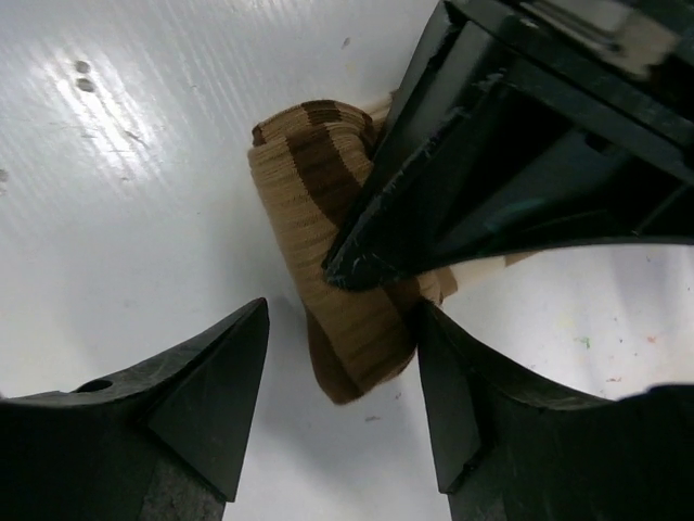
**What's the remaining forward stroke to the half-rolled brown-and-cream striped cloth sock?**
Around 2.4 cm

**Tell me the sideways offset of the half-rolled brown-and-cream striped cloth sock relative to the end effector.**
0.9 cm to the left

